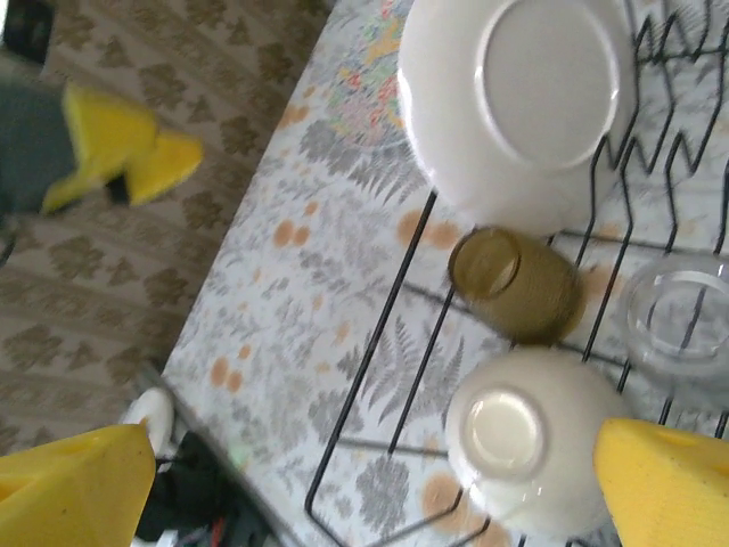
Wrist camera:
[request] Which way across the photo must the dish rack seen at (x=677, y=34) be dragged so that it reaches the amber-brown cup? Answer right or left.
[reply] Left
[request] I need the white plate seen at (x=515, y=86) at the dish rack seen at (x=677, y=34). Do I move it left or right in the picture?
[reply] Right
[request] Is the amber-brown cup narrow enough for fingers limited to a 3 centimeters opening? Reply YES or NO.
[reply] NO
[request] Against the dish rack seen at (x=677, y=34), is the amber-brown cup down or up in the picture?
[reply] Down
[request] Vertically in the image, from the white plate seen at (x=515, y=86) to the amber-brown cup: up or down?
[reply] Down
